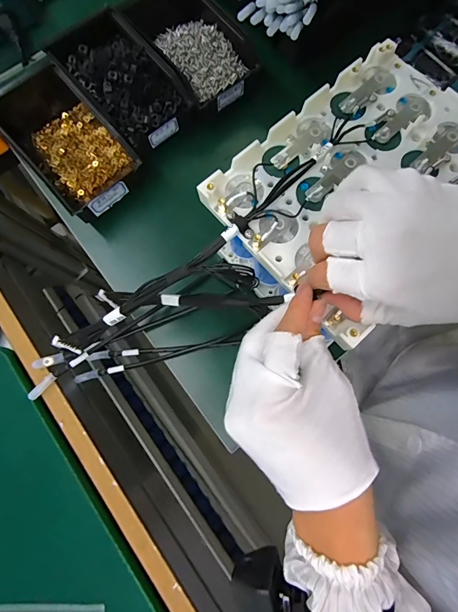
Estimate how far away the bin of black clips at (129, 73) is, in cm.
45.8
